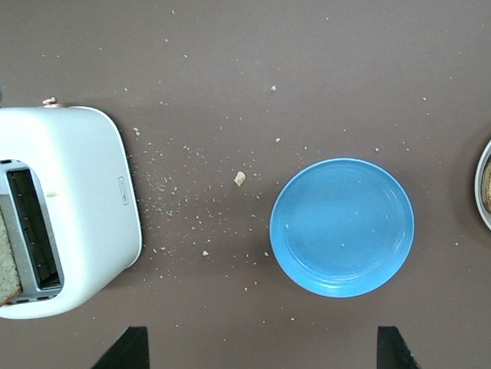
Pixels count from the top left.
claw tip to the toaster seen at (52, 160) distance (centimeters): 32.3
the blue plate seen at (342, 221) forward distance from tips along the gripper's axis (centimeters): 38.2
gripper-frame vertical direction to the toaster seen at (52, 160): up
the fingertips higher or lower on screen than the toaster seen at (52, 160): lower
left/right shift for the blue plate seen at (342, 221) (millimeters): 84 to the right
